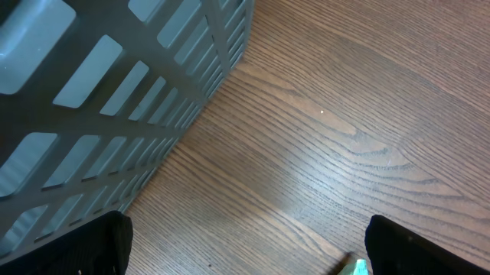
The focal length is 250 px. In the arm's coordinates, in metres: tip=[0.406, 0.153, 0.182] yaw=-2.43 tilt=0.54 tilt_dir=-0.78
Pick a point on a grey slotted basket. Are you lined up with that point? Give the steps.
Grey slotted basket: pixel (96, 133)
Spot straight below the gripper: (252, 182)
Error right in the picture ≈ -0.071 m
Error up in the picture ≈ 0.037 m
Picture right, in the arm's axes = (cos(yaw), sin(yaw)) = (cos(-2.43), sin(-2.43)) = (-0.757, -0.653)
Picture up, in the arm's axes = (-sin(yaw), cos(yaw)) = (0.653, -0.757)
Move = error right * picture right + error up * picture up = -0.071 * (-0.757, -0.653) + 0.037 * (0.653, -0.757) = (0.078, 0.018) m
New position = tip + move = (0.406, 0.153) + (0.078, 0.018) = (0.484, 0.171) m
Length of the move = sqrt(0.078^2 + 0.018^2) = 0.080 m
Lined up (within 0.02 m)? 0.080 >= 0.02, so no
